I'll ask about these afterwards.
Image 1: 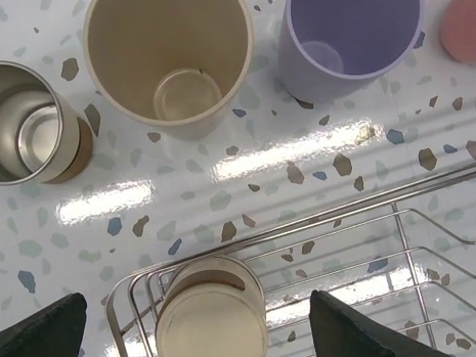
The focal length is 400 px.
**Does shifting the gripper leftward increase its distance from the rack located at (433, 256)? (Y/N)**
Y.

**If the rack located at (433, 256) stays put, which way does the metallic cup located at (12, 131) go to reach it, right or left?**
Right.

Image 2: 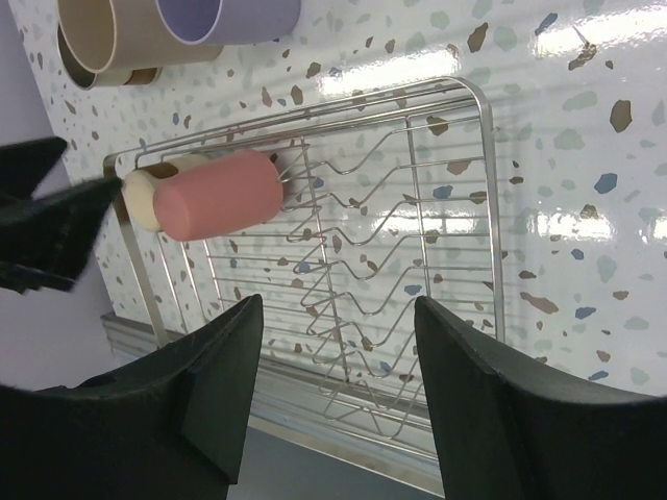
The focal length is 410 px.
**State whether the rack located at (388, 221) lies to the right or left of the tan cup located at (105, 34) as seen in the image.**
Right.

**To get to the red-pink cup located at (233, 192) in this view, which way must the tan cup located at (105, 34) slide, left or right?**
Right.

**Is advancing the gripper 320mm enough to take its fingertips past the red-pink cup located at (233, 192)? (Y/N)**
Y.

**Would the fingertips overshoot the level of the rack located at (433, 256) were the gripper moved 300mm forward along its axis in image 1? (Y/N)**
Y.

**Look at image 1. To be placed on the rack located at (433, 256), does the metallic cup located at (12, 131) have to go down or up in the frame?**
Down.

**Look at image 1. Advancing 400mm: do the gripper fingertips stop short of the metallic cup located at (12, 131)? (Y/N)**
N.

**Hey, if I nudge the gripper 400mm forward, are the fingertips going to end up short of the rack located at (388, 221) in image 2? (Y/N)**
N.

